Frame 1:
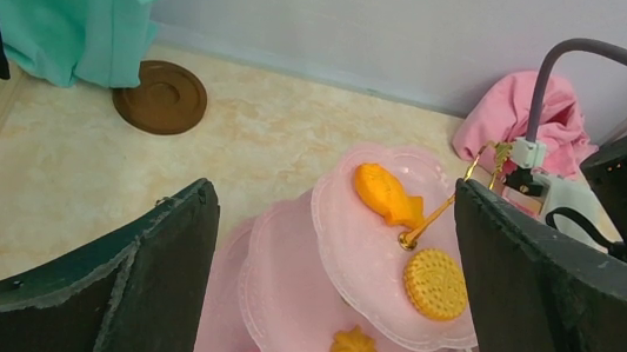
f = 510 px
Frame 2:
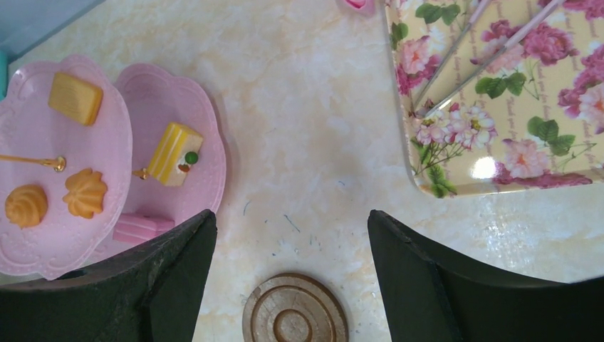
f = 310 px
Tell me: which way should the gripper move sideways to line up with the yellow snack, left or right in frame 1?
right
